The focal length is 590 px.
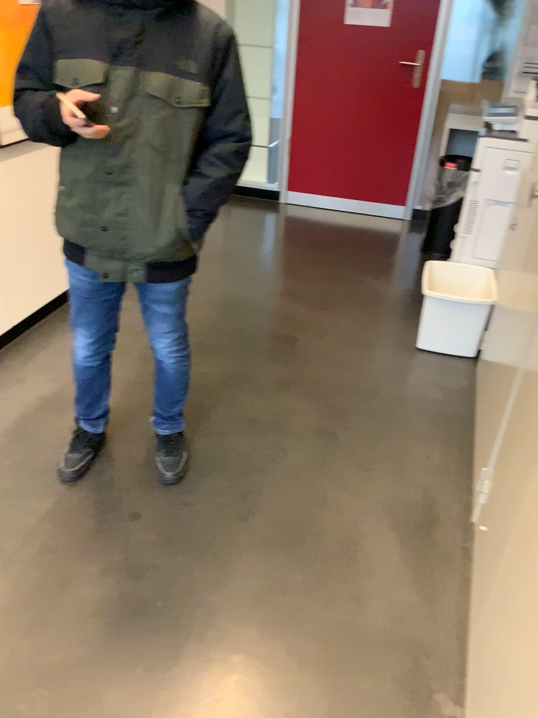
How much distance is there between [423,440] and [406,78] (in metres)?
2.88

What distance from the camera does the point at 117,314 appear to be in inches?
111

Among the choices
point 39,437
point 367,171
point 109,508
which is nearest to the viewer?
point 109,508

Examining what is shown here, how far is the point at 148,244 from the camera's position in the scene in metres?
1.53

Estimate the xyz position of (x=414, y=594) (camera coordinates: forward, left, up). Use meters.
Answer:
(1.69, -0.42, -0.69)

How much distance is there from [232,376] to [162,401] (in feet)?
1.99

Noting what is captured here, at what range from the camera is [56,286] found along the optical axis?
2.89 m

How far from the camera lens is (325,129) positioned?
4418 millimetres

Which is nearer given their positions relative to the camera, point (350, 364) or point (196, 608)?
point (196, 608)

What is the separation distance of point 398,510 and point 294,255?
7.30ft

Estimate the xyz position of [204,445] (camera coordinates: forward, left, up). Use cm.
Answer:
(221, 24, -35)

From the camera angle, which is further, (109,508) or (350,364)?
(350,364)

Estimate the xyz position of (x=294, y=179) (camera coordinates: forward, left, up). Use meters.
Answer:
(4.67, -0.21, 1.35)

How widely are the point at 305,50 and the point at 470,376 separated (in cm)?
276

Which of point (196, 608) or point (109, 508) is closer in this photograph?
point (196, 608)

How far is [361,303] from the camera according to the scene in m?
3.29

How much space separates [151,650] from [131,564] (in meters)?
0.28

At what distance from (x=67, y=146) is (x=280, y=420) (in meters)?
1.28

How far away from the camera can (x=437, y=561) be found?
1796 millimetres

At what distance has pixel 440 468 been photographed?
84.9 inches

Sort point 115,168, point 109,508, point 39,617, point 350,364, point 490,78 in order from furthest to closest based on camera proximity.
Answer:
1. point 490,78
2. point 350,364
3. point 109,508
4. point 39,617
5. point 115,168

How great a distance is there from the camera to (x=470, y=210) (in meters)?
3.06

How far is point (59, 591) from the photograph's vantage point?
1646mm
